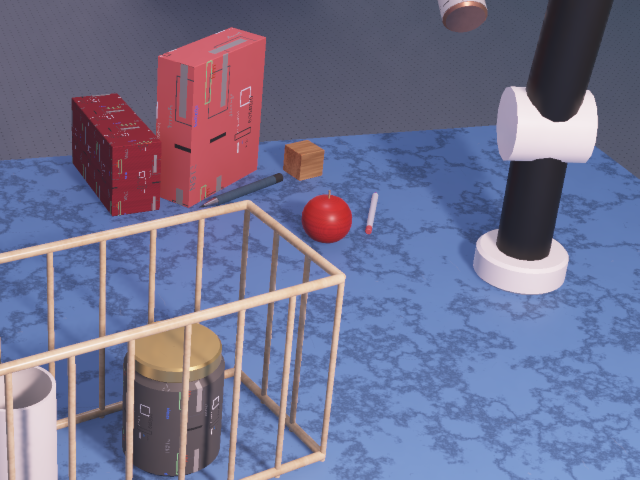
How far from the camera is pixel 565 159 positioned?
1387 mm

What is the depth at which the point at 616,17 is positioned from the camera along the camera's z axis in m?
4.91

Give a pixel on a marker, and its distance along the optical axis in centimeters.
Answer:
[244,190], 160.0 centimeters

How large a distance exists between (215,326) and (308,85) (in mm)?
2694

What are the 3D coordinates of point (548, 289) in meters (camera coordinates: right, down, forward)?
(0.266, 0.058, 1.444)

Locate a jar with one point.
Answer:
(166, 401)

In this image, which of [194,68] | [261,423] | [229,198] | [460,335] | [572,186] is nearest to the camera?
[261,423]

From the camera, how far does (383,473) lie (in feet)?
3.71

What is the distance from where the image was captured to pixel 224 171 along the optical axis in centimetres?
161.0

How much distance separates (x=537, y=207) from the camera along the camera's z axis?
55.55 inches

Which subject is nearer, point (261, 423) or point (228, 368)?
point (261, 423)

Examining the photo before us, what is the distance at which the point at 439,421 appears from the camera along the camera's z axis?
1.21 m

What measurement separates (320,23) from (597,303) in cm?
321.1

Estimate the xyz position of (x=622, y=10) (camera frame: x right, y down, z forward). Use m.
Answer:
(1.218, -0.924, 4.999)

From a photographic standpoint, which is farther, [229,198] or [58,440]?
[229,198]

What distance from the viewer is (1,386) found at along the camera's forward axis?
3.422ft

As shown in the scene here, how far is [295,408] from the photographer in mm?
1161

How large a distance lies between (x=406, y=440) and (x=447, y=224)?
0.47 metres

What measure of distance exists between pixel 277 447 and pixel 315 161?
25.13 inches
